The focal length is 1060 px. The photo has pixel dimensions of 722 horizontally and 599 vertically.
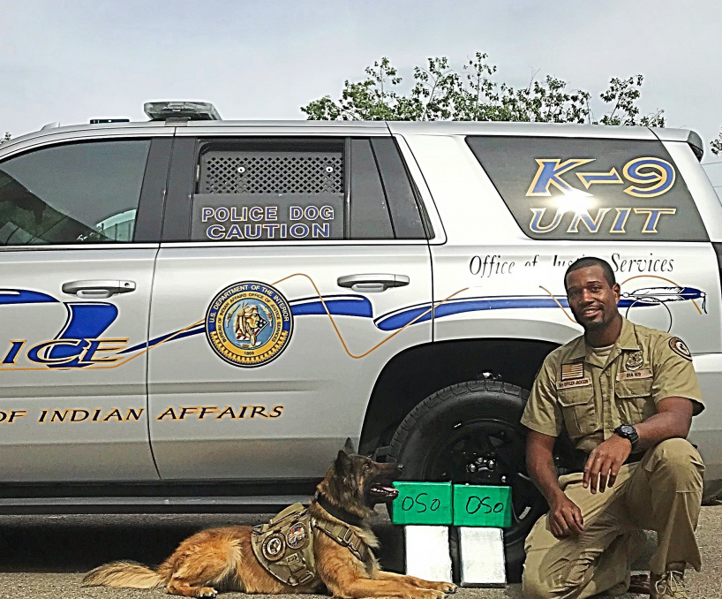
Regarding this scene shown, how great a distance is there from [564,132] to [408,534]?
2.03 metres

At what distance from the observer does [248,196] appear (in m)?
4.96

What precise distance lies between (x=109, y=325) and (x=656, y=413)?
7.84ft

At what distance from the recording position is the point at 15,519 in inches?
282

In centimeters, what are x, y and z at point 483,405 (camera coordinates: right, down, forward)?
(55, 48, 478)

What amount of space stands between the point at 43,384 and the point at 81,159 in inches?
43.7

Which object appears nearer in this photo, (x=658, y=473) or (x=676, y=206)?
(x=658, y=473)

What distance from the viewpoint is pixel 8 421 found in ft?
15.2

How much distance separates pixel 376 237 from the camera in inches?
191

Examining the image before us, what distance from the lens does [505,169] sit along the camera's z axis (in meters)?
5.00

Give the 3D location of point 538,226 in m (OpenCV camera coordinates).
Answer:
(0.81, -0.33, 4.87)

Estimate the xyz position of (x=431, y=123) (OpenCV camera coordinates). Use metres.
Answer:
(0.34, -0.85, 5.16)

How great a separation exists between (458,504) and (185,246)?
169 cm

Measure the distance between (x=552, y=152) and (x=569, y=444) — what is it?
137 cm

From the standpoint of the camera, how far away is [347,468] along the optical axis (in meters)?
4.43

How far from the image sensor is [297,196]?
495cm

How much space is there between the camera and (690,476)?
413cm

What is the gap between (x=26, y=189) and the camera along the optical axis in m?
4.98

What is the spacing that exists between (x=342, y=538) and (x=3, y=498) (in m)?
1.55
